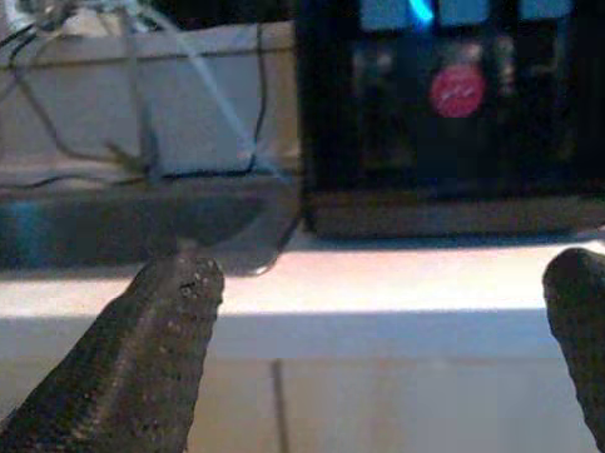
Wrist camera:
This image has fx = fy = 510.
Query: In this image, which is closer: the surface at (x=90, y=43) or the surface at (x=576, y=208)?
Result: The surface at (x=576, y=208).
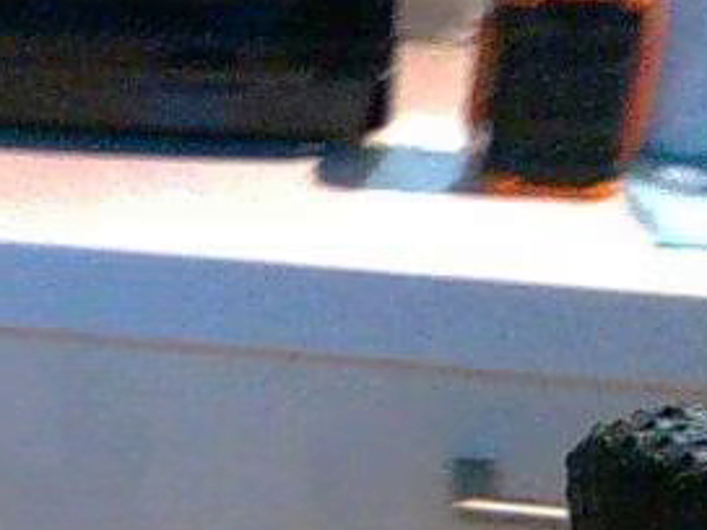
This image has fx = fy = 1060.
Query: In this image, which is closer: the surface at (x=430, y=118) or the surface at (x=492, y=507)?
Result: The surface at (x=492, y=507).
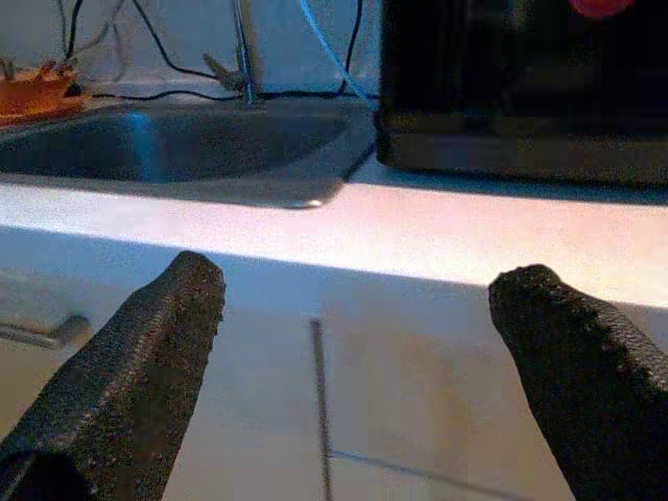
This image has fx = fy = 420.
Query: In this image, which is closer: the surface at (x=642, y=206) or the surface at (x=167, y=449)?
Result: The surface at (x=167, y=449).
